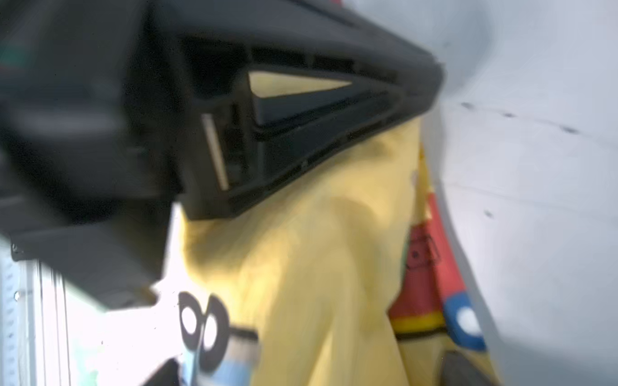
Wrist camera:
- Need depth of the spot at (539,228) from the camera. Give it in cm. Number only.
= 10.1
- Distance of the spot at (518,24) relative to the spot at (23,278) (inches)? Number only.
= 16.8
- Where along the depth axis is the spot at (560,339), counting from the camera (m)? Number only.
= 0.097
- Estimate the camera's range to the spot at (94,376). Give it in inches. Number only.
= 8.9
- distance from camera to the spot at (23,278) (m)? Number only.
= 0.298
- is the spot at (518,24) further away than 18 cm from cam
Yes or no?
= no
